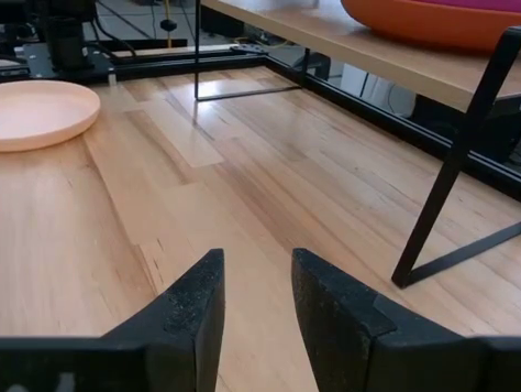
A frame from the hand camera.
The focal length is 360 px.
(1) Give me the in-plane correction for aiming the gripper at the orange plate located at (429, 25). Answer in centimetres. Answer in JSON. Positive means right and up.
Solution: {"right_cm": 12.4, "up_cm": 8.2}
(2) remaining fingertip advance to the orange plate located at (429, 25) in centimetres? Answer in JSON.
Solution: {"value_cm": 16.8}
